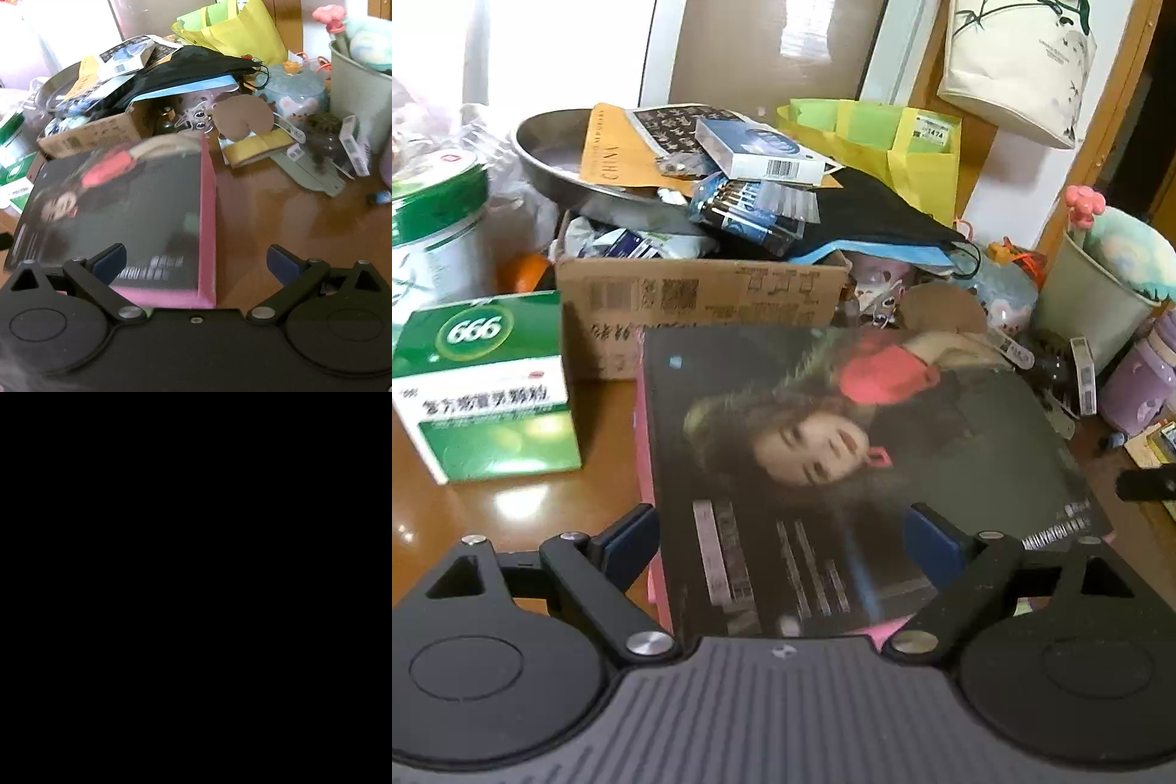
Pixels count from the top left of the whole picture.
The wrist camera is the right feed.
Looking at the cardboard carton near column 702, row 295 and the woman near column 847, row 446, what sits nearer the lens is the woman.
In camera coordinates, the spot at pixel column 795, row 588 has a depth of 0.175 metres.
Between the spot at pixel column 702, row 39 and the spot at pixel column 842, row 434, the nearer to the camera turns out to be the spot at pixel column 842, row 434.
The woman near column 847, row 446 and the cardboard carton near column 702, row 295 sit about 0.172 metres from each other.
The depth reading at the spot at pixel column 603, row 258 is 0.295 metres.
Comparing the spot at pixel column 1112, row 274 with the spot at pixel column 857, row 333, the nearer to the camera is the spot at pixel column 857, row 333.
